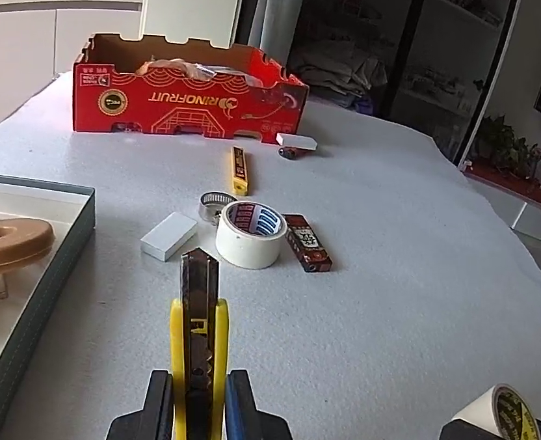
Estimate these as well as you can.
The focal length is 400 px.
How far away does the white block at column 168, row 237 sit from the point where this was shot?
Answer: Approx. 29.4 centimeters.
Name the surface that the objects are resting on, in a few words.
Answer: A plain grey tabletop.
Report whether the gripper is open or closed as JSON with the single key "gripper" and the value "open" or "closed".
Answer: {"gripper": "closed"}
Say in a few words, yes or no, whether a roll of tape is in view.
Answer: Yes, a white roll.
Which is closest to the camera between the yellow stick at column 239, row 165 and the small red box at column 307, row 243?
Answer: The small red box.
